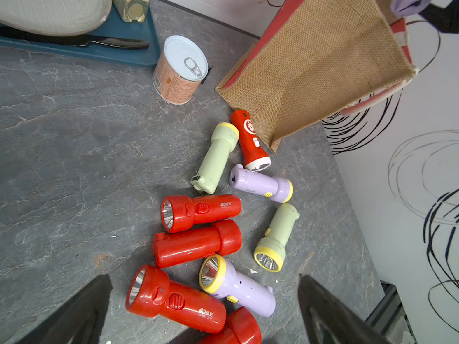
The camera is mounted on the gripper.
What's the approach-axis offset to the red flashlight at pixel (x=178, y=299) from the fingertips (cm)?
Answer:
approximately 7.2 centimeters
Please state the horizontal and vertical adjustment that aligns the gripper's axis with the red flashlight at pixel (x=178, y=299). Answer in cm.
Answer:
left: 2.9 centimeters, down: 13.1 centimeters
